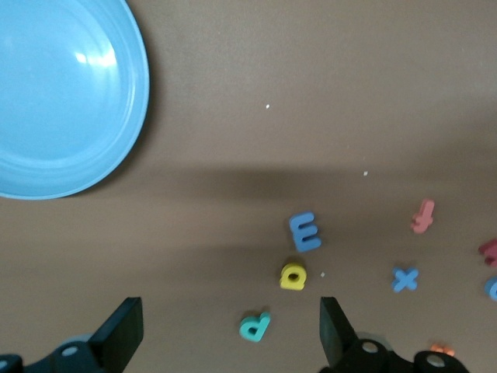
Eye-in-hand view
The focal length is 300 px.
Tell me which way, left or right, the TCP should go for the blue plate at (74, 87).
left

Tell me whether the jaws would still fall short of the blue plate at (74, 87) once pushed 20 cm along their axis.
no

